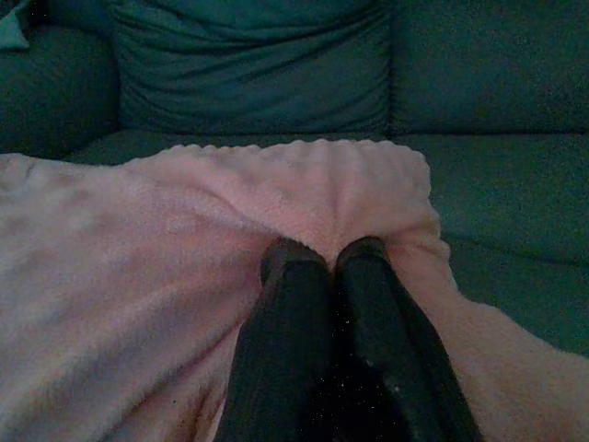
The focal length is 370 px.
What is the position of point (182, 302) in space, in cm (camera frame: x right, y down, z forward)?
(-2.7, 2.1, 8.9)

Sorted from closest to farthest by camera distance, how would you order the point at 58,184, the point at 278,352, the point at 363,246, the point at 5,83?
the point at 278,352 → the point at 363,246 → the point at 58,184 → the point at 5,83

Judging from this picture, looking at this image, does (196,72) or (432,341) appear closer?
(432,341)

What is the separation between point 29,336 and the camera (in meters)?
0.079

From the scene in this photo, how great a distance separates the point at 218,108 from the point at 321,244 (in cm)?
57.5

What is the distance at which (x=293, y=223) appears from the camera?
9.2 centimetres

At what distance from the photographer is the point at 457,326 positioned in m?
0.086

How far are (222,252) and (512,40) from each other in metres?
0.634

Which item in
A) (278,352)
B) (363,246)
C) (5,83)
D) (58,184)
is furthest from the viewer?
(5,83)

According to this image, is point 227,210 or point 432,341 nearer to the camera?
point 432,341

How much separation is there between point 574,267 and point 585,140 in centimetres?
29.2

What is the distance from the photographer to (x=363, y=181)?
0.368ft

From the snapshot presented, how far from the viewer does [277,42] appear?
1.915 ft

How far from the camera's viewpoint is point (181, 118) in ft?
2.068

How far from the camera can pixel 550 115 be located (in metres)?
0.562

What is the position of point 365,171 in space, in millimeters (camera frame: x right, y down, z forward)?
(23, -14, 119)

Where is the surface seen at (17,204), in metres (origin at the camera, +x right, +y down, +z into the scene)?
(-0.086, -0.004, 0.114)

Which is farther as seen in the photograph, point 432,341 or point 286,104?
point 286,104

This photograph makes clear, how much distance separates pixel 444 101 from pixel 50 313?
24.49 inches

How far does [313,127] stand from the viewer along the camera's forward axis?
0.620m

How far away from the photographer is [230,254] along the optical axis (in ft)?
0.322

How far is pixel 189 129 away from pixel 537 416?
63.8 cm

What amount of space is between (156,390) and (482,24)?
0.666m
